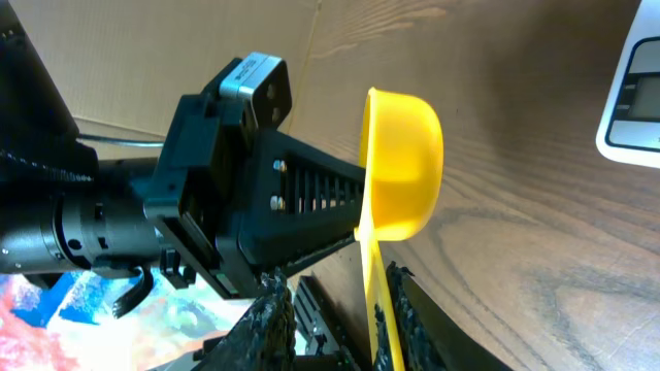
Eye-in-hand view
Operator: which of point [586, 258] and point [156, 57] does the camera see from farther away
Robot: point [156, 57]
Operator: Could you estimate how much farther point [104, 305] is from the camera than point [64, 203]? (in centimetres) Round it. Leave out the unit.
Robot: 60
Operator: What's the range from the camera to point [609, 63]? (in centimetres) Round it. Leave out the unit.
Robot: 20
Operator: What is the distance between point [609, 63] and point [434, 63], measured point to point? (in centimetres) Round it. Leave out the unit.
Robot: 18
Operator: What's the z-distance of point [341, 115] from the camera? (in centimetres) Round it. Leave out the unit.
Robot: 56
